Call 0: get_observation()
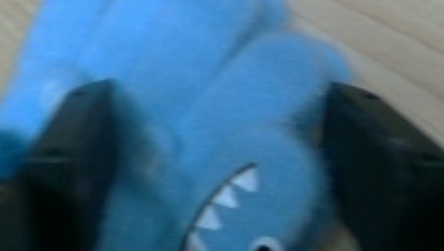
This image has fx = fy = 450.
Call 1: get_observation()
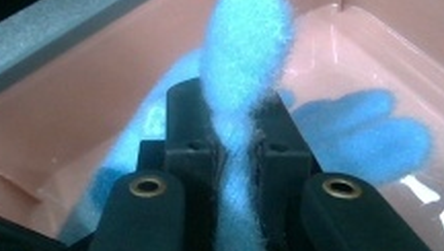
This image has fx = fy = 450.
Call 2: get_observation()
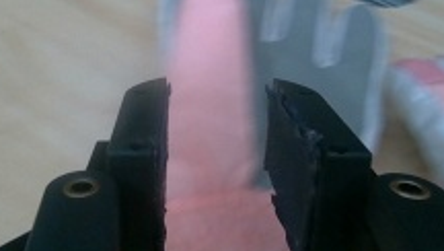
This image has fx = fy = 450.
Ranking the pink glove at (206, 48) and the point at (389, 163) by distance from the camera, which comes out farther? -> The point at (389, 163)
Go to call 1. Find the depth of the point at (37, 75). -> 8.7 in
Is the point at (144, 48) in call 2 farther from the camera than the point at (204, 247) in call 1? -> Yes
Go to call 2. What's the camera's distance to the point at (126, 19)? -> 10.3 in
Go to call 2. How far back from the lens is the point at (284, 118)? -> 3.7 in
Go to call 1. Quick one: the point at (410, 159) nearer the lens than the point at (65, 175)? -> Yes
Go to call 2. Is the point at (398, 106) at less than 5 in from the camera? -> No
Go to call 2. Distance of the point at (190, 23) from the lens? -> 7.3 in
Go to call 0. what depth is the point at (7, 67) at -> 4.8 in
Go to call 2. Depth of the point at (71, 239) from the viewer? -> 2.3 in
